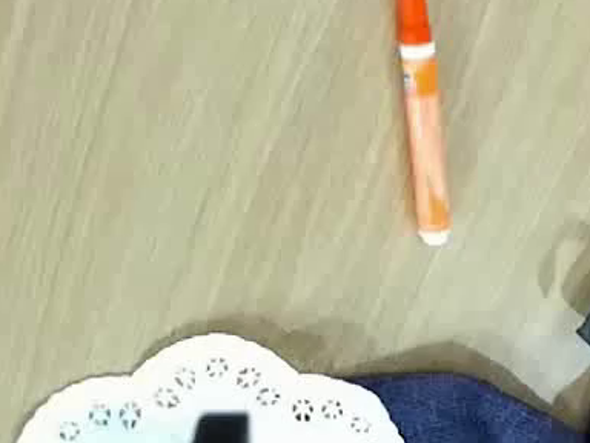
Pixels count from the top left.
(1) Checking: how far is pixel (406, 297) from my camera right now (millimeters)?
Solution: Pixel (406, 297) sits about 597 mm away.
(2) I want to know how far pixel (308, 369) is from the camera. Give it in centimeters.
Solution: Depth: 60.0 cm.
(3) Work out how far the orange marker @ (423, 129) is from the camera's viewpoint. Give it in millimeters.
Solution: Somewhere near 547 mm.
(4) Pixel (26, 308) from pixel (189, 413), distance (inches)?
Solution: Somewhere around 4.0 in.
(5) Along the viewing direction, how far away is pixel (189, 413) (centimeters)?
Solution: Its depth is about 58.8 cm.
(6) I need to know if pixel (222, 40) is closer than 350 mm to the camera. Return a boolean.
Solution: false
